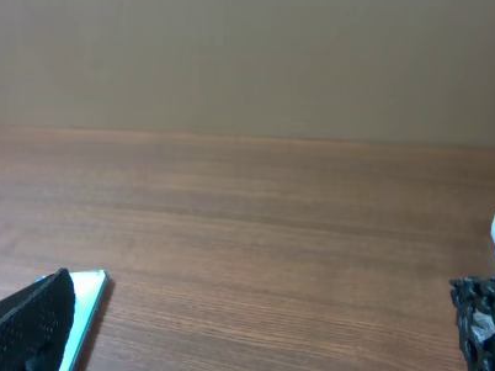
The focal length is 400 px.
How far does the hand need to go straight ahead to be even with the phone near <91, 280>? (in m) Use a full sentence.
In the pointing direction, the distance still to close between the jaws and the phone near <91, 280> is 0.201 m.
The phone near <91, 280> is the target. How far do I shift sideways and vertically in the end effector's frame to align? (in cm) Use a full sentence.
The in-plane displacement from the gripper axis to the phone near <91, 280> amounts to 15.8 cm to the left and 18.4 cm down.
